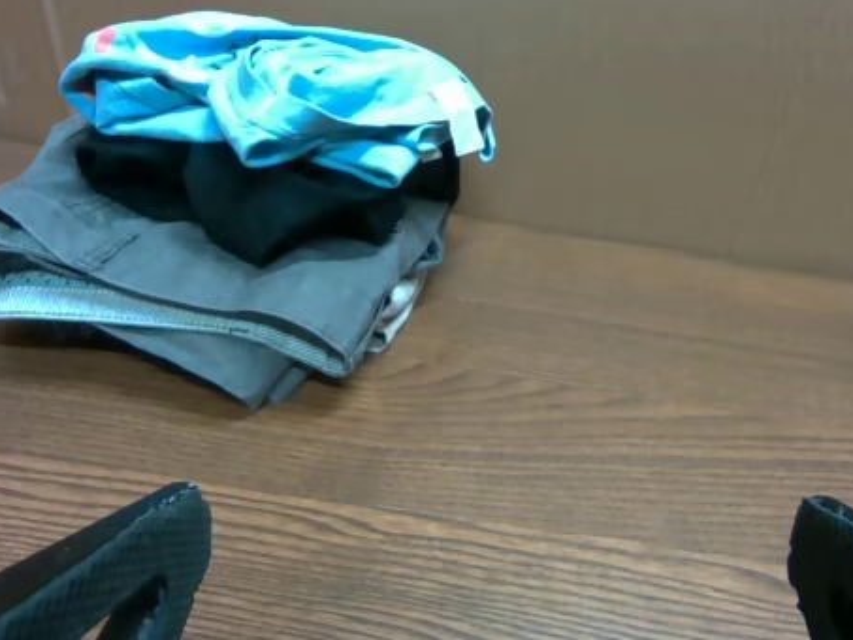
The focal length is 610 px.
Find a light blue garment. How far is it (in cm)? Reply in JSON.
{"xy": [341, 96], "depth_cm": 33.7}
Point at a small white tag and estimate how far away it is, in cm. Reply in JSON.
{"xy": [450, 95], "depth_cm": 38.2}
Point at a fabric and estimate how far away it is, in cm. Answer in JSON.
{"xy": [266, 208], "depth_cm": 32.2}
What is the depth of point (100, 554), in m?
0.07
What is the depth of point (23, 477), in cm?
28.0
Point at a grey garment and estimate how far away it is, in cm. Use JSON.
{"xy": [44, 253], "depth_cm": 30.5}
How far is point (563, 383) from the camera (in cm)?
40.9
